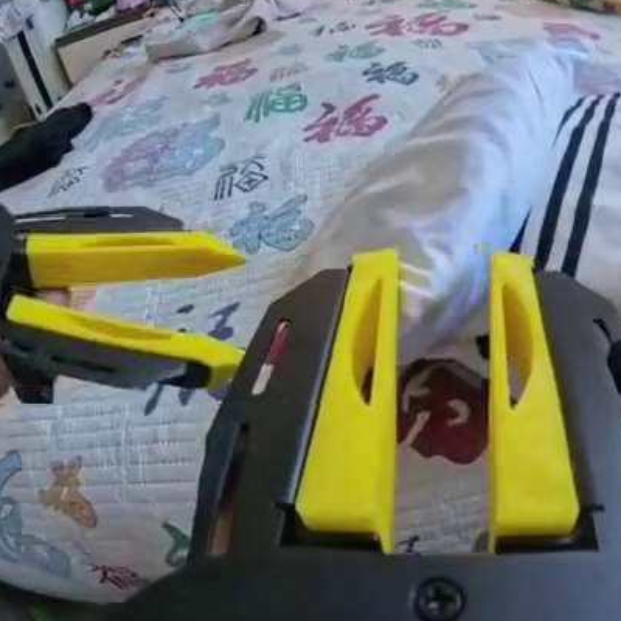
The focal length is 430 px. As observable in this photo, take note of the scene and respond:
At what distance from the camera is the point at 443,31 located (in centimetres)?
62.9

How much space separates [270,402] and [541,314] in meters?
0.06

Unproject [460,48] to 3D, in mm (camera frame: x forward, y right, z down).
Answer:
(561, 209, -401)

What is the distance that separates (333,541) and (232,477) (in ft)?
0.07

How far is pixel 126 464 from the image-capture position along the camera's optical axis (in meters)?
0.27

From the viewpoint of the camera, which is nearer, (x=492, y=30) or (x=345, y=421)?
(x=345, y=421)

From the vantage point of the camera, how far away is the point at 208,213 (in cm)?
41.1

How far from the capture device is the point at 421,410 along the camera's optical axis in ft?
0.80

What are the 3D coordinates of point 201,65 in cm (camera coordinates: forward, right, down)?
(75.3, -23.1, -44.5)

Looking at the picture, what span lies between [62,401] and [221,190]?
0.790 feet

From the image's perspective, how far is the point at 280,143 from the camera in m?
0.47

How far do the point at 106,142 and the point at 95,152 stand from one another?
0.03 metres

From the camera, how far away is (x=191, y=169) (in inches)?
18.51

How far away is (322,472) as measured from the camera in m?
0.07

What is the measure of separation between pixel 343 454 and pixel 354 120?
459 mm

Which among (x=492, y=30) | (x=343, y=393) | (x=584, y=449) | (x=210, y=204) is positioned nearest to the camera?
(x=584, y=449)

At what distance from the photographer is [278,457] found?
0.243 ft

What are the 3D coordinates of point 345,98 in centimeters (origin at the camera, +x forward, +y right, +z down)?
(50.3, 3.3, -26.1)

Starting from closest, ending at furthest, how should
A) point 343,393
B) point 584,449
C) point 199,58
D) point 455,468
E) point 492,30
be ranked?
point 584,449
point 343,393
point 455,468
point 492,30
point 199,58

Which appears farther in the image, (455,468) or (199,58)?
(199,58)

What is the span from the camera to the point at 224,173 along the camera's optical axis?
1.476 feet

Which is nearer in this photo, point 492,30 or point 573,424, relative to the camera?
point 573,424

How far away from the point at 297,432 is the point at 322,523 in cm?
1.7
